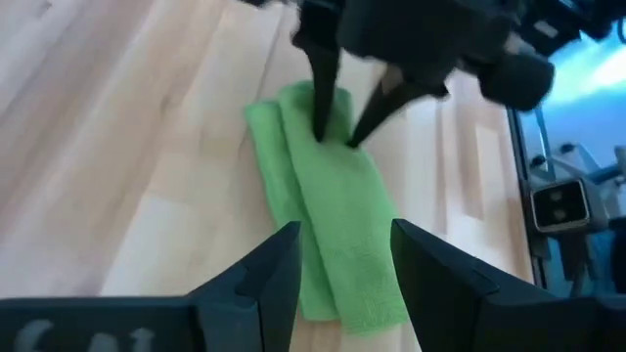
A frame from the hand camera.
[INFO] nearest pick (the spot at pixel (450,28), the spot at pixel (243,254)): the spot at pixel (450,28)
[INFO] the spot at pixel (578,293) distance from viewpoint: 271 mm
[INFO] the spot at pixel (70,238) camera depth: 156 mm
